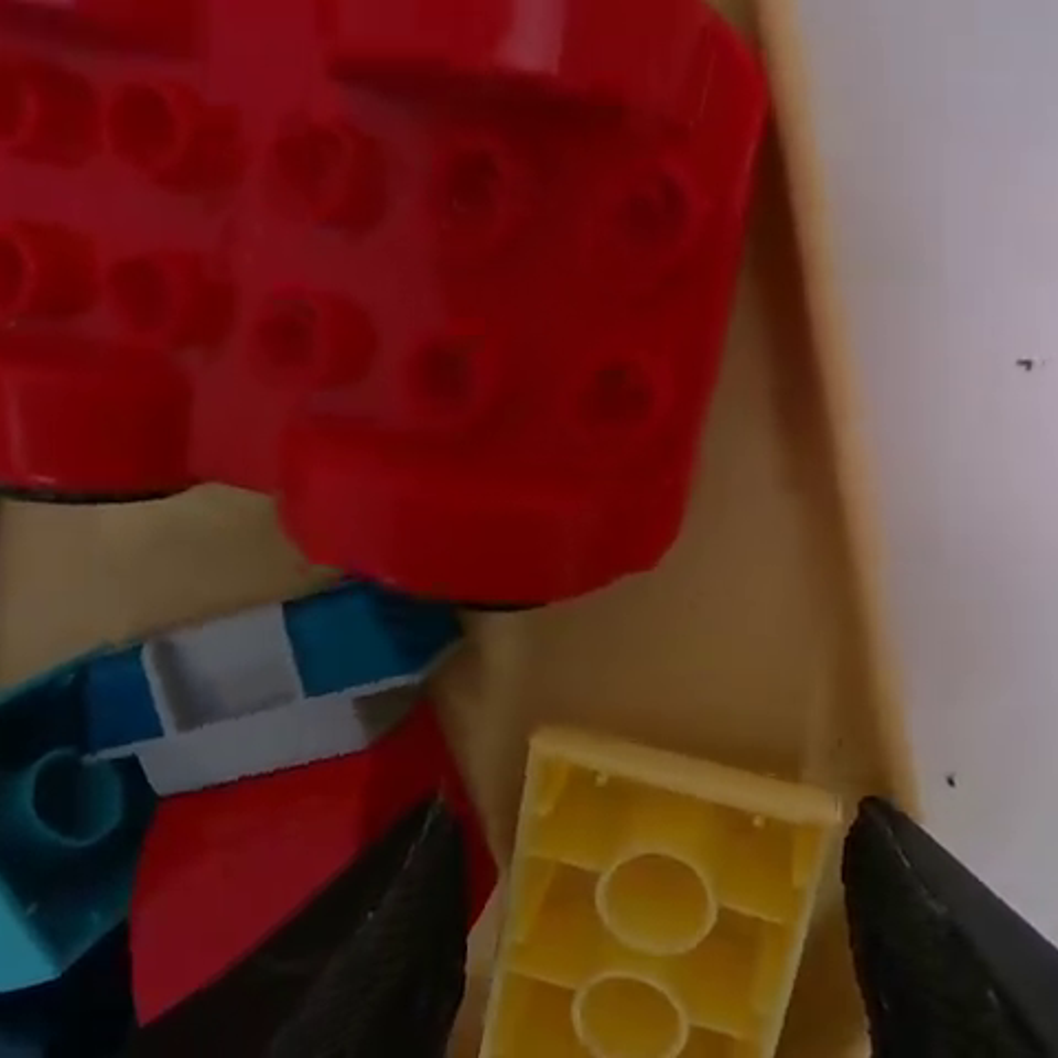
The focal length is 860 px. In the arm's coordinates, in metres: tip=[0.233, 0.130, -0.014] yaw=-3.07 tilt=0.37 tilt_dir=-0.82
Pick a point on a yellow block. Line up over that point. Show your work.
Yellow block: at (660, 909)
Where the gripper would land: (652, 843)
Error right in the picture ≈ 0.000 m
Error up in the picture ≈ -0.007 m
Picture right, in the arm's axes = (cos(yaw), sin(yaw)) = (cos(-3.07), sin(-3.07)) = (-0.997, -0.072)
Picture up, in the arm's axes = (-sin(yaw), cos(yaw)) = (0.072, -0.997)
Move = error right × picture right + error up × picture up = 0.000 × (-0.997, -0.072) + (-0.007) × (0.072, -0.997) = (-0.001, 0.007) m
Goal = tip + move = (0.233, 0.130) + (-0.001, 0.007) = (0.232, 0.137) m
Length of the move = √((-0.001)² + 0.007²) = 0.007 m
Lined up already (within 0.02 m)? 0.007 < 0.02, so yes
